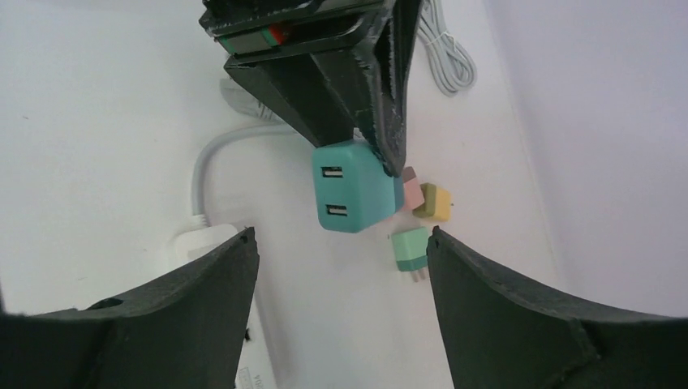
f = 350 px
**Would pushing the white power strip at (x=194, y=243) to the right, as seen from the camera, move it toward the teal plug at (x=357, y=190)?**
Yes

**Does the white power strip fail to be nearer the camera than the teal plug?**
Yes

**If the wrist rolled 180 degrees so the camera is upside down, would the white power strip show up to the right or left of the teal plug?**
Right

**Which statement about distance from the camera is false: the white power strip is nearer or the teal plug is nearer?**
The white power strip is nearer

